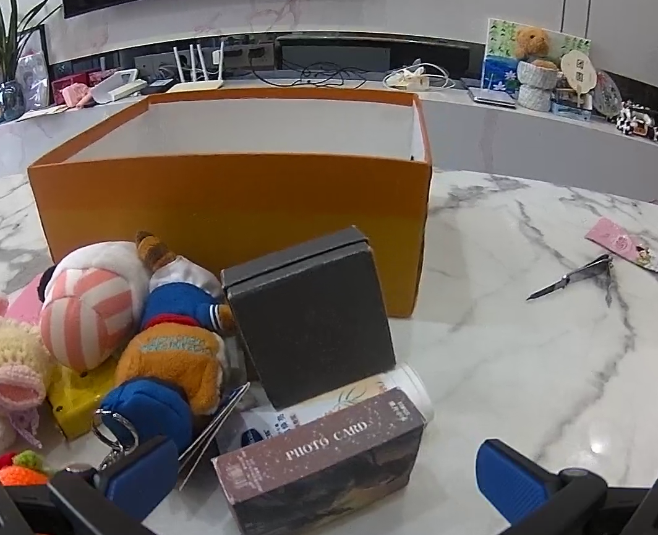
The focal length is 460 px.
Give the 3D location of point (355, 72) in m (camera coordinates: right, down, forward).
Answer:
(0.105, -0.771, 1.716)

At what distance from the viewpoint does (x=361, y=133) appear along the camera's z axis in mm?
487

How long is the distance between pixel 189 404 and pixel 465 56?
1732mm

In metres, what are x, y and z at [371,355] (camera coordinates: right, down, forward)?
(0.023, 0.046, 0.243)

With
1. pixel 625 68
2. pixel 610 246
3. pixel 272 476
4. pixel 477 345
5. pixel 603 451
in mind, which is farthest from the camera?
pixel 625 68

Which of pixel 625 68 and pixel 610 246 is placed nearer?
pixel 610 246

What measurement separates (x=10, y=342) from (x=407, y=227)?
249 mm

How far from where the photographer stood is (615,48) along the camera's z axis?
4.777 ft

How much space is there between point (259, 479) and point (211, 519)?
0.208 ft

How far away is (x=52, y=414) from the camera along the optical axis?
24.6 cm

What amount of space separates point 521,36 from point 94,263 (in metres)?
1.68

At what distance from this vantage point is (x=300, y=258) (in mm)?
227

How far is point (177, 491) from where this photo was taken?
21.0 centimetres

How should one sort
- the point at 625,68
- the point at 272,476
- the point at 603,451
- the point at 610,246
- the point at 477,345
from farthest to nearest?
the point at 625,68
the point at 610,246
the point at 477,345
the point at 603,451
the point at 272,476

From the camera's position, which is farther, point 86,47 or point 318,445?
point 86,47

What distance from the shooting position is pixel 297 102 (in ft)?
1.61

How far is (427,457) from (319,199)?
0.558ft

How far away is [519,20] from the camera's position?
1443 mm

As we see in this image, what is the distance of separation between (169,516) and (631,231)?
54.4cm

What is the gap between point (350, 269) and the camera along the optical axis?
226 mm

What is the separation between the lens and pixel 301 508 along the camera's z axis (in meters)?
0.18

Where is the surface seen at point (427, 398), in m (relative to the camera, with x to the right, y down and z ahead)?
(0.052, 0.068, 0.233)

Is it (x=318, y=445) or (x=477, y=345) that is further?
(x=477, y=345)
